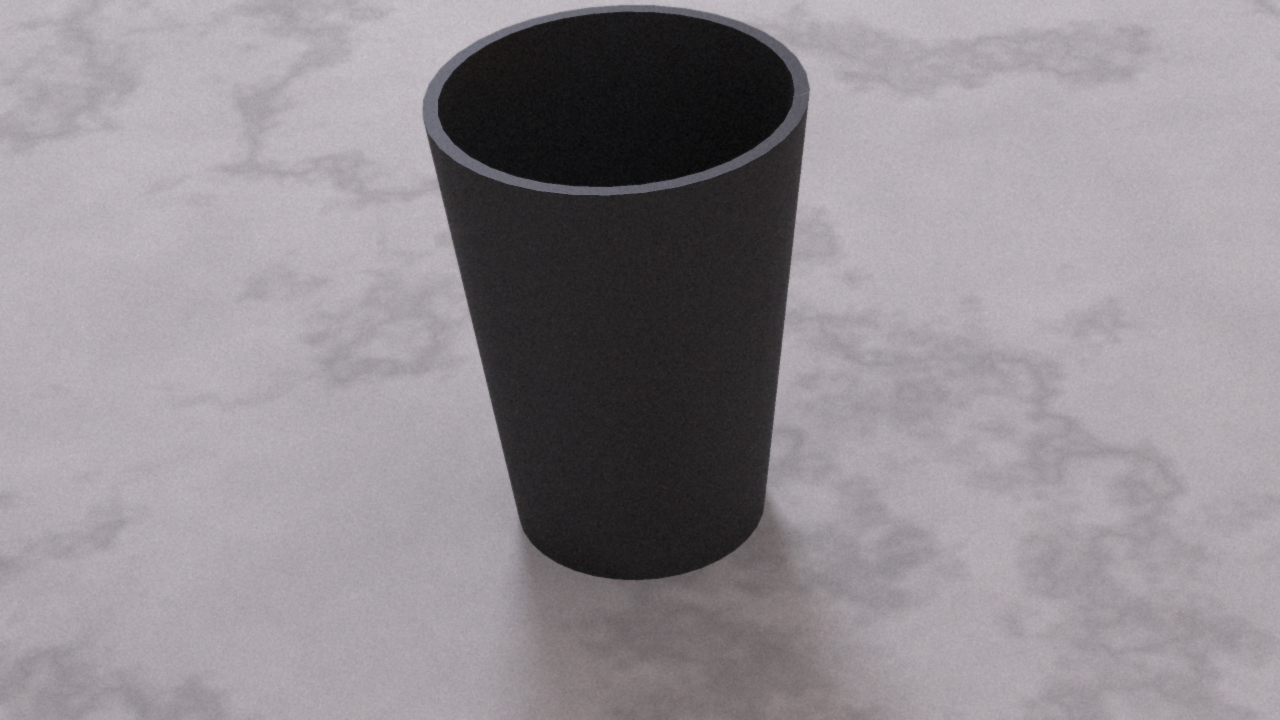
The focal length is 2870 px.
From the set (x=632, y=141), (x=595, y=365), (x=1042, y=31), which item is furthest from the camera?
(x=1042, y=31)

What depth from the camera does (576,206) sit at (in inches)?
21.13

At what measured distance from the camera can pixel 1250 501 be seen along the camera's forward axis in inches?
24.09

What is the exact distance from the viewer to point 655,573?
599 mm

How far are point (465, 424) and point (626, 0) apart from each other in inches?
8.19

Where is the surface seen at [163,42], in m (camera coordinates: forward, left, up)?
(0.811, 0.135, 0.090)

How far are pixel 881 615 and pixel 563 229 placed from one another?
11.0 centimetres

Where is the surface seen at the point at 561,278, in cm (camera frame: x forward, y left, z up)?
(54.9, 1.5, 1.6)

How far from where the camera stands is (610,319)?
55.4cm

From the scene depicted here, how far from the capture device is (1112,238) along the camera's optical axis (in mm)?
701

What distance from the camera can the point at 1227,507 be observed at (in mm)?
611

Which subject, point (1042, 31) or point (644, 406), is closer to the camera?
point (644, 406)

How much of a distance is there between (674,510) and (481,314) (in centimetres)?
5.8

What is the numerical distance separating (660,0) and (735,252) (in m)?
0.277

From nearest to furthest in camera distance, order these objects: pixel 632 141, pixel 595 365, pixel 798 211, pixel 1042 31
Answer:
pixel 595 365, pixel 632 141, pixel 798 211, pixel 1042 31

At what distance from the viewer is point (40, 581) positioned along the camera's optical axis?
2.003 feet

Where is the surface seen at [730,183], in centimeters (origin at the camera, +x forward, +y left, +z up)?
(54.1, -1.7, 3.3)

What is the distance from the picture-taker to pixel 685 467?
58.2 cm

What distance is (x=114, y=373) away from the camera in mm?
674

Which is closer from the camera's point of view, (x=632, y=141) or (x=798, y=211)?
(x=632, y=141)

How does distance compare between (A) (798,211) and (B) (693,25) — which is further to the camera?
(A) (798,211)

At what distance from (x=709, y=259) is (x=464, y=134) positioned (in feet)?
0.214
